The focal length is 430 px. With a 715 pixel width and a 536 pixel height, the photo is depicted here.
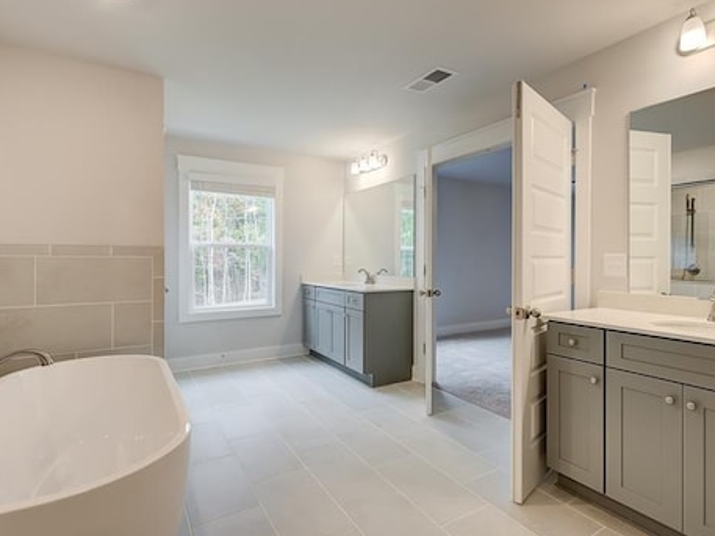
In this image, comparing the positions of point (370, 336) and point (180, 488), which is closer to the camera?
point (180, 488)

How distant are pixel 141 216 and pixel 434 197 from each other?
205 cm

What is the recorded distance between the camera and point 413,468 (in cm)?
236

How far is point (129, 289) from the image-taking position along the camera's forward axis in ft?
9.21

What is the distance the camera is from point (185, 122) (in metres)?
3.90

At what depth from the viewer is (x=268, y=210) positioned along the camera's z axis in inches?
191

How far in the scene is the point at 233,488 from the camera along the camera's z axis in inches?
87.7

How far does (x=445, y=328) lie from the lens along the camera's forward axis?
246 inches

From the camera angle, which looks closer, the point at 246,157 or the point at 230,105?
the point at 230,105

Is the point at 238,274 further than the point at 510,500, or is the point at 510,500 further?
the point at 238,274

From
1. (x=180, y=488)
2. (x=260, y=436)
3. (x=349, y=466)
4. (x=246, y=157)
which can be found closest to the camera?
(x=180, y=488)

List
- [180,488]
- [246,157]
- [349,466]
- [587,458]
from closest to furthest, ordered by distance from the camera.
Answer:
[180,488]
[587,458]
[349,466]
[246,157]

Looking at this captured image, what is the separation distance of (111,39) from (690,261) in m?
3.25

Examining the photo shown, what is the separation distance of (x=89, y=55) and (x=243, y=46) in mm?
935

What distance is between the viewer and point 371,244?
4.71 metres

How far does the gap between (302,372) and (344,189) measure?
2.22 meters

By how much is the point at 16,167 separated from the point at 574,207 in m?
3.18

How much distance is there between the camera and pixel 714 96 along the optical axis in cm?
185

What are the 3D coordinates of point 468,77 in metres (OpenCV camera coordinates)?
(0.74, -1.25, 2.73)

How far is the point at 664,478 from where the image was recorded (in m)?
1.58

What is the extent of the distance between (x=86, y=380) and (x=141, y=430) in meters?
0.44

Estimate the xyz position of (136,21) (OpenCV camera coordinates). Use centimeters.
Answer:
(-109, -124, 224)

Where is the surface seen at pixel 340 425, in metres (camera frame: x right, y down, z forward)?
(-0.10, 1.09, 2.97)
